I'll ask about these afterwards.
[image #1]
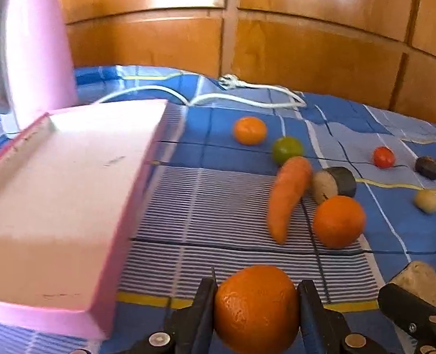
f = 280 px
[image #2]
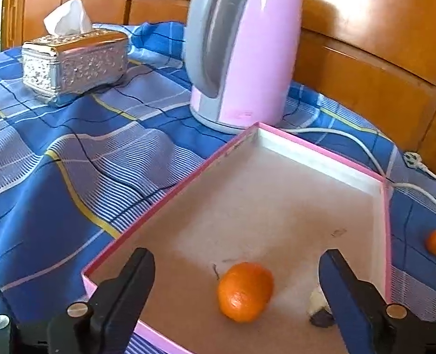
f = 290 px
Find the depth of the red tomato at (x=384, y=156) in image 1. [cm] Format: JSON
{"result_cm": 29.7}
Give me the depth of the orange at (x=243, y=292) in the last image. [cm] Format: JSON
{"result_cm": 15.7}
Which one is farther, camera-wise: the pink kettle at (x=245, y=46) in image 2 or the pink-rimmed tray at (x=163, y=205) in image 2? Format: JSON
{"result": "pink kettle"}
